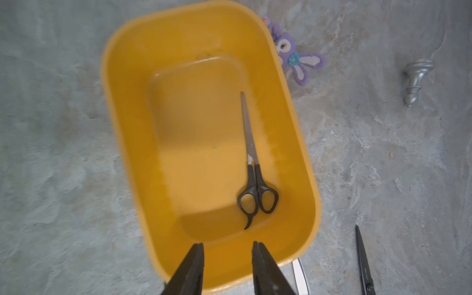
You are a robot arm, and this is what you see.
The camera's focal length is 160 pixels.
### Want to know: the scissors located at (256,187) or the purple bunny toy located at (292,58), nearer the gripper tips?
scissors

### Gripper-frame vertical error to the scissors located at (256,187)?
3.9 cm down

